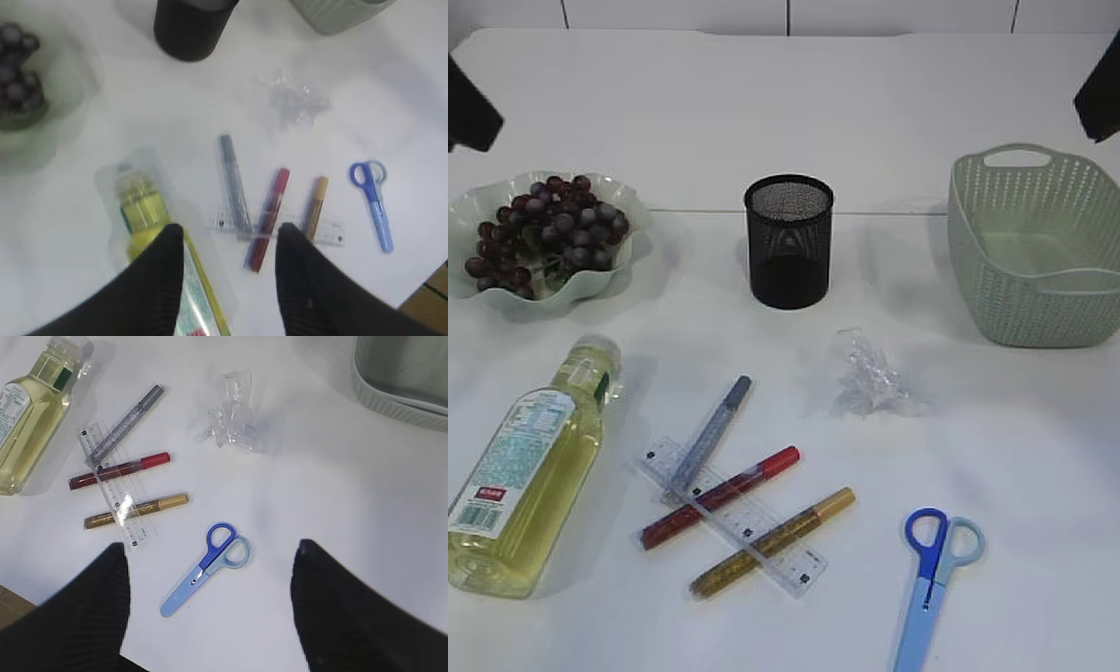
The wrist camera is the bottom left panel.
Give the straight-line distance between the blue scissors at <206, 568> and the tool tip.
30.7 centimeters
